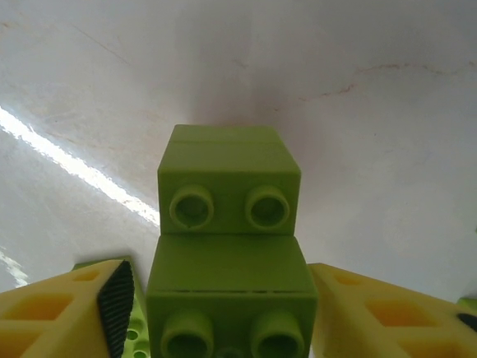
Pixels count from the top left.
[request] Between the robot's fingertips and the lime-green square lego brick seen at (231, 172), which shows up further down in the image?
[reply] The robot's fingertips are further down in the image.
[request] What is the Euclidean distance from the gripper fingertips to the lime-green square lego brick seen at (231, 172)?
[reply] 3.4 cm from the fingertips.
